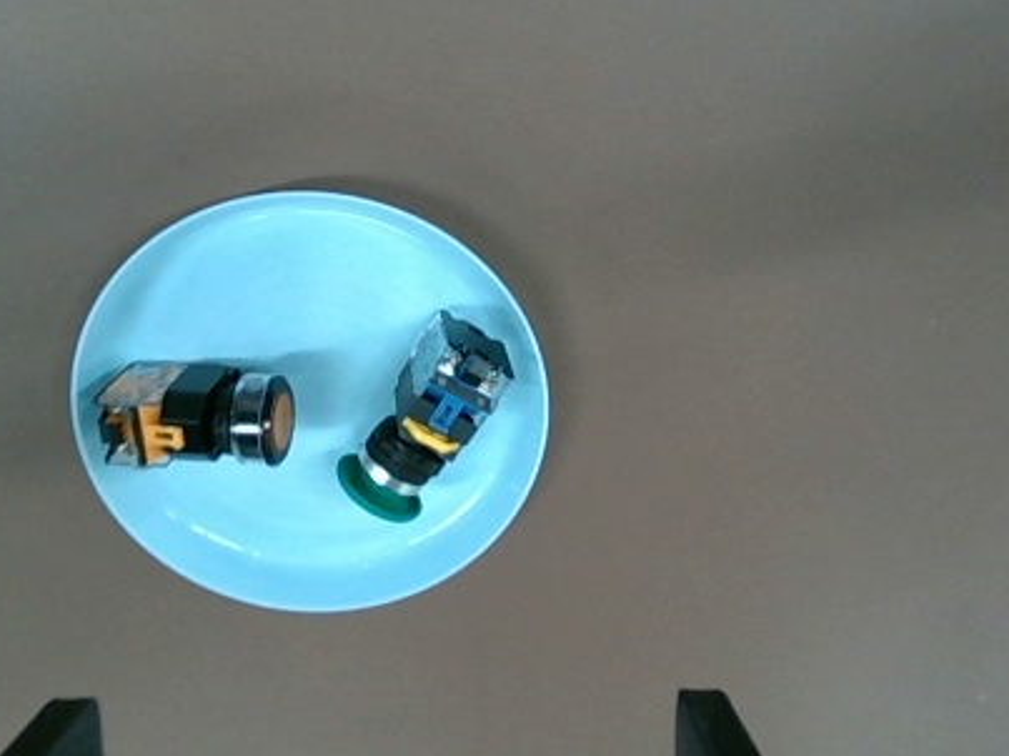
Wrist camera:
Input: Can the hand, opened 10 in, get around the light blue plate at pixel x=311, y=286?
Output: Yes.
